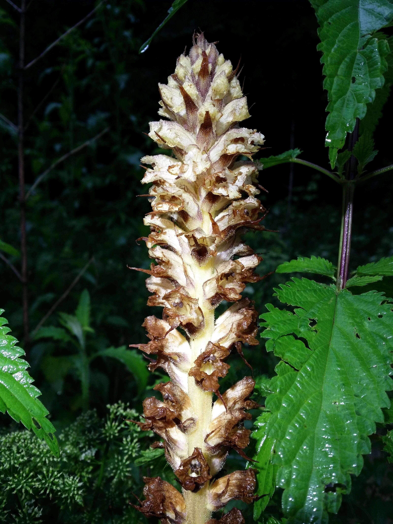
Tell me the distance from the camera to the nettle leaf at (263, 464). (Unit: m) Format: JSON -> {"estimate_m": 0.20}
Which is closer to the camera if you compare the reddish plant stem at (348, 213) and the brown withered flower at (193, 471)? Format: JSON -> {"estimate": "brown withered flower"}
Estimate, in the real 3D scene, the distance from the brown withered flower at (193, 471) to the thin branch at (63, 158). (Unit: m) Format: JSON -> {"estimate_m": 0.27}
Distance from camera: which is greater, the dried brown floret at (231, 417) or the thin branch at (63, 158)? Format: JSON -> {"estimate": "thin branch"}
